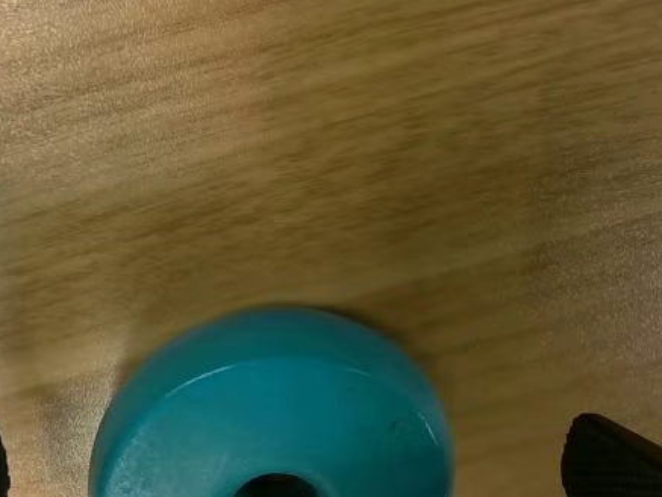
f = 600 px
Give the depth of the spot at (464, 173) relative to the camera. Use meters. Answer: Depth: 0.102 meters.
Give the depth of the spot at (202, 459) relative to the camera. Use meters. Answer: Depth: 0.089 meters.
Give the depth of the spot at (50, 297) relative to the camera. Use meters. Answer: Depth: 0.097 meters.
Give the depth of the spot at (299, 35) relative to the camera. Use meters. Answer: Depth: 0.092 meters.
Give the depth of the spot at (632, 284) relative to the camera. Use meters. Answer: Depth: 0.114 meters.
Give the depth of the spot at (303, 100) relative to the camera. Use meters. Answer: Depth: 0.095 meters.
